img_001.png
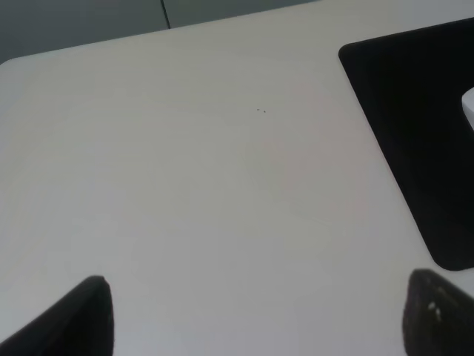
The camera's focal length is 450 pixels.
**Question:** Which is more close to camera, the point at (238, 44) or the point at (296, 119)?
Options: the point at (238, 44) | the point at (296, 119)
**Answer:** the point at (296, 119)

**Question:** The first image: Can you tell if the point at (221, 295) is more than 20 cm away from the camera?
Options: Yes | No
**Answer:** Yes

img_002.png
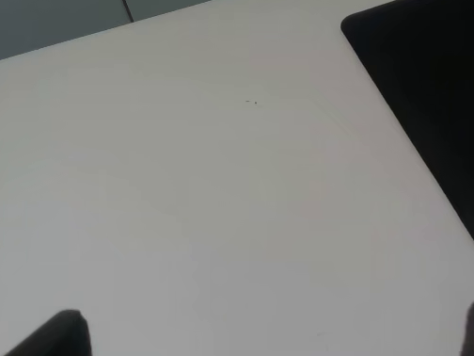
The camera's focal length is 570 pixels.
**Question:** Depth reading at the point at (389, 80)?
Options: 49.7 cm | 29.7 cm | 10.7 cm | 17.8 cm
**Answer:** 49.7 cm

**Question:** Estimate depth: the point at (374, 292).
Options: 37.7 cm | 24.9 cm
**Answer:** 37.7 cm

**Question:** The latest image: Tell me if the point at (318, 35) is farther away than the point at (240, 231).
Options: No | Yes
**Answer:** Yes

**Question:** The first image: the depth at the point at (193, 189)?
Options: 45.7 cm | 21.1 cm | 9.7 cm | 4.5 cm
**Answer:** 45.7 cm

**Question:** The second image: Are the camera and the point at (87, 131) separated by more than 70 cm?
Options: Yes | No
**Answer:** No

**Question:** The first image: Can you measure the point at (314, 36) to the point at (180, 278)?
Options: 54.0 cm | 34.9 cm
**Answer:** 34.9 cm

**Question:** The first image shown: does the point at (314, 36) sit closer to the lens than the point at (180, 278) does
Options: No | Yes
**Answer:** No

